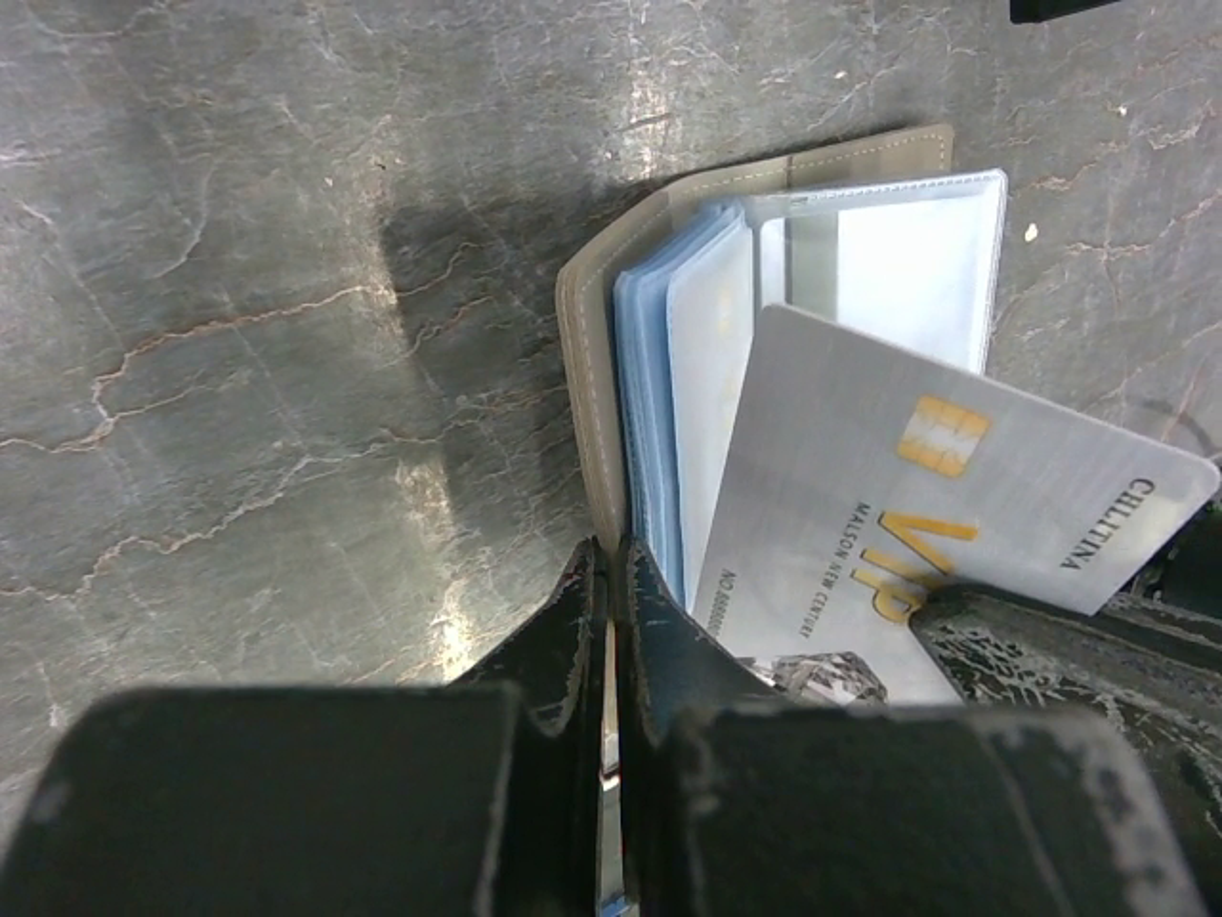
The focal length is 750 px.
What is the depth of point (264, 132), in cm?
12.4
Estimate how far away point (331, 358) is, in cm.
14.3
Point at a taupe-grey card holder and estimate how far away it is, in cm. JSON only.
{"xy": [919, 151], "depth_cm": 20.3}
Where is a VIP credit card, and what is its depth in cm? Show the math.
Pixel: (892, 476)
Edge pixels: (727, 468), (1100, 604)
Size in the image = sqrt((1100 - 727)**2 + (604 - 468)**2) = 397 px
True size ~ 5.8 cm
Depth = focal length * true size / size in the image = 750 * 5.8 / 397 = 11.0 cm
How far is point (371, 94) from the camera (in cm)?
13.0
